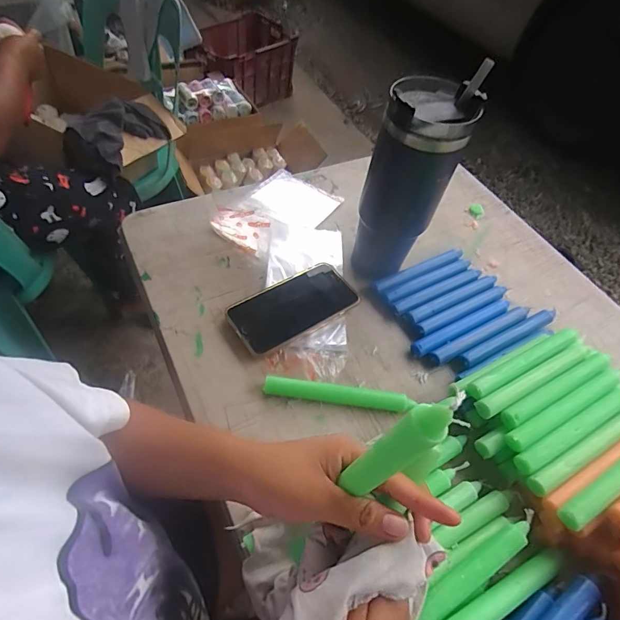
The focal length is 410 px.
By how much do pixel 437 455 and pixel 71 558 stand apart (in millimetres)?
224

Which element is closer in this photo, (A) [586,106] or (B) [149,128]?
(B) [149,128]

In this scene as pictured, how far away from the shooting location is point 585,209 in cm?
187.1

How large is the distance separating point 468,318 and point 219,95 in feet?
4.172

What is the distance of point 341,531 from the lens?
0.275 metres

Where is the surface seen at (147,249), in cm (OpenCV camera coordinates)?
(-21.7, -8.2, 53.6)

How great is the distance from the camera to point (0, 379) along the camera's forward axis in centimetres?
21.4

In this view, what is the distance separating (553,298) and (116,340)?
1111 mm

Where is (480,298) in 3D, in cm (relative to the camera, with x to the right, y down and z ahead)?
(22.3, -1.5, 54.7)

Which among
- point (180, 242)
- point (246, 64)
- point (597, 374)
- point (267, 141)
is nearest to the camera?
point (597, 374)

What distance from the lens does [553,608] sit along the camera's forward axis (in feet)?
1.118

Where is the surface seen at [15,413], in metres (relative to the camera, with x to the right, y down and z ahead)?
(-0.163, 0.057, 0.219)

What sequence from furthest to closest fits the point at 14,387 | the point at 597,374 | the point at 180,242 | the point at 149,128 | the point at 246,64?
the point at 246,64 > the point at 149,128 > the point at 180,242 > the point at 597,374 > the point at 14,387

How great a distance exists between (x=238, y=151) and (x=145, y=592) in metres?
1.442

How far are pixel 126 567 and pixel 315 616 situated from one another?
12.2cm

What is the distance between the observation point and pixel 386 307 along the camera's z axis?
0.522 meters

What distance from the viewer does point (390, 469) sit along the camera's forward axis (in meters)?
0.228

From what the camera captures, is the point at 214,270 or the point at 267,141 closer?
the point at 214,270

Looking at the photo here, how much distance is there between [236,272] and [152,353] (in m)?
0.811

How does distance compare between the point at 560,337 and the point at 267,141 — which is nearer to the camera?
the point at 560,337

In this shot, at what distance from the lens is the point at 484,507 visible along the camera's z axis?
1.288 feet

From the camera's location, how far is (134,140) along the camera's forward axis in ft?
2.920

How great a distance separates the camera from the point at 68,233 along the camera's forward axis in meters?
0.819
